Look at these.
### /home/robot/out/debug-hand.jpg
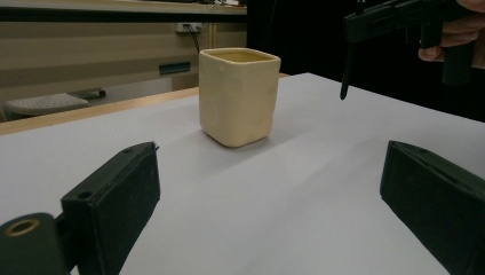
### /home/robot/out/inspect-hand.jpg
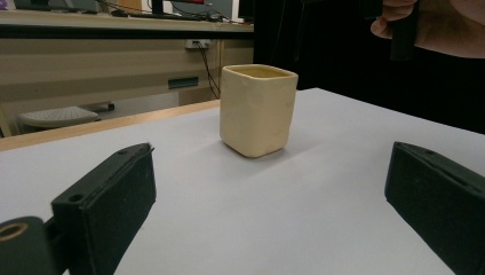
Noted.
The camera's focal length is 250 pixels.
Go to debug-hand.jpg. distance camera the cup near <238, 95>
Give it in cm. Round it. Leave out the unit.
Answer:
28
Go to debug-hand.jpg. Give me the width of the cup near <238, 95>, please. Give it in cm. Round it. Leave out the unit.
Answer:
10
